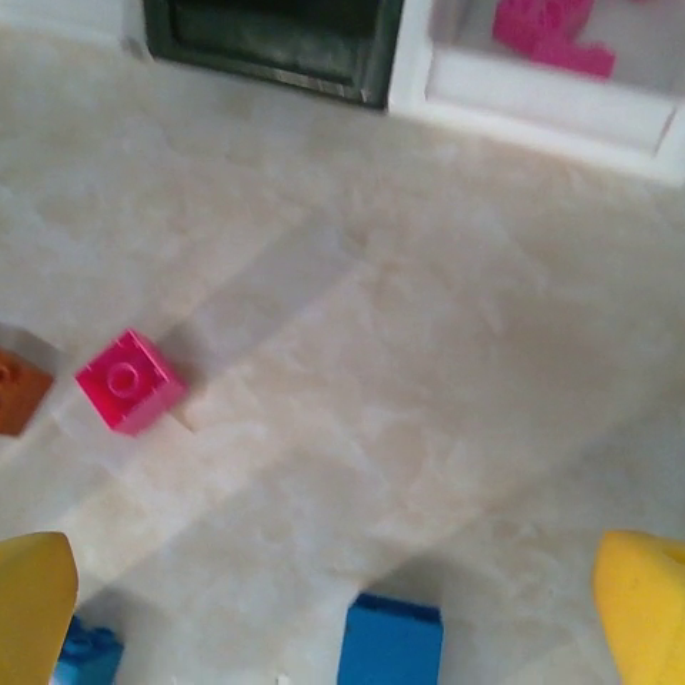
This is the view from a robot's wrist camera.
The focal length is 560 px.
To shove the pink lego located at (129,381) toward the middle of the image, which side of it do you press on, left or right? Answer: Left.
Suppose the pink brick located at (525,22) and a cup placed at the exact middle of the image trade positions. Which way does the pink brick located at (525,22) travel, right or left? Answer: Left.
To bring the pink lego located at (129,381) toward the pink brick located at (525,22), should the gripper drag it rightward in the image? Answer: Yes.
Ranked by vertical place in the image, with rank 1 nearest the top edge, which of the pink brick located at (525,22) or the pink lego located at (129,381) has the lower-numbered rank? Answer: The pink brick.
